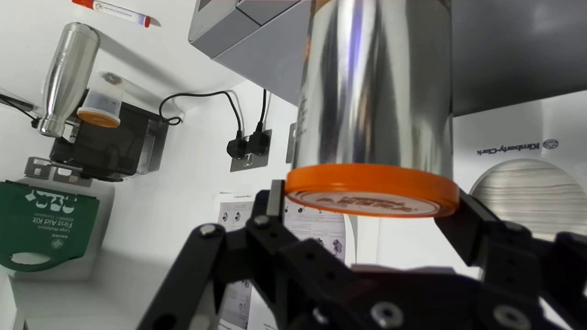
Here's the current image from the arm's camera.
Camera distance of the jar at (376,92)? Approximately 132mm
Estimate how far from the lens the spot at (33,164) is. Approximately 1373mm
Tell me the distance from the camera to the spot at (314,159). Approximately 139mm
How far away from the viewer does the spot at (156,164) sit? Approximately 1189mm
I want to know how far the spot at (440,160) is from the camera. Approximately 133mm
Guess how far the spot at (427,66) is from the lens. Approximately 138mm
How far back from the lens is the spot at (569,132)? Approximately 222mm
